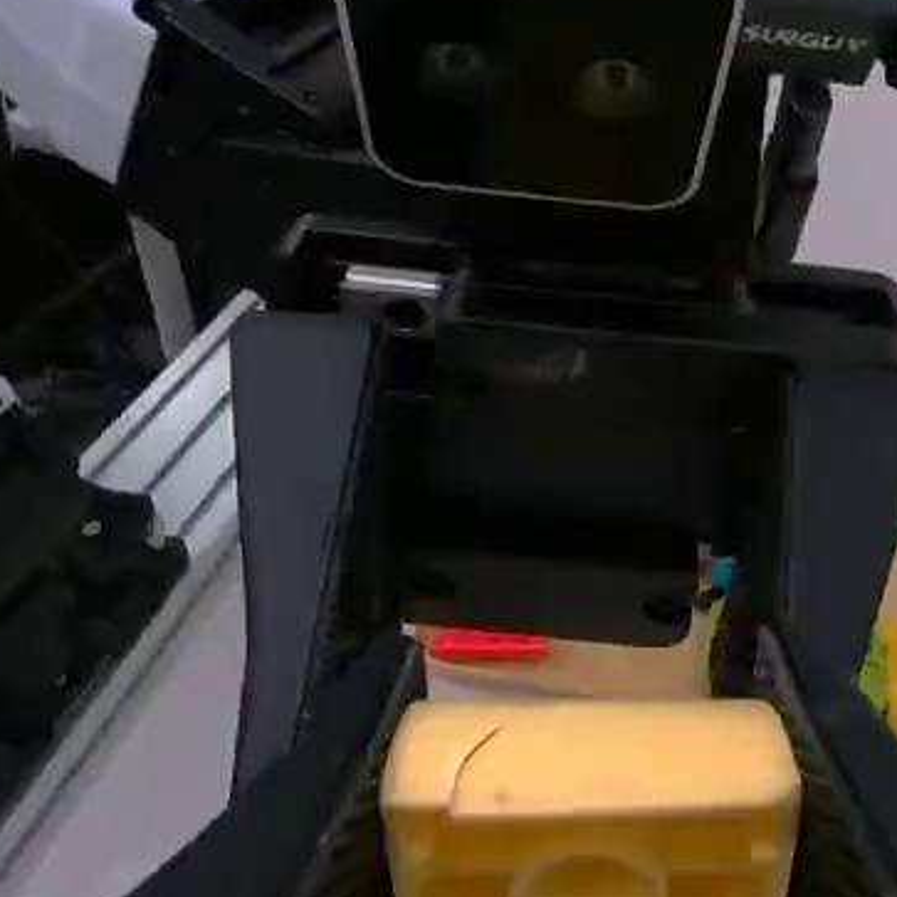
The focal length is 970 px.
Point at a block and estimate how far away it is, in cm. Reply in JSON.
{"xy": [596, 787], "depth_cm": 7.1}
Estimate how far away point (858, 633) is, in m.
0.114
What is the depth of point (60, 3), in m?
0.214
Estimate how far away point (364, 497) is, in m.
0.128
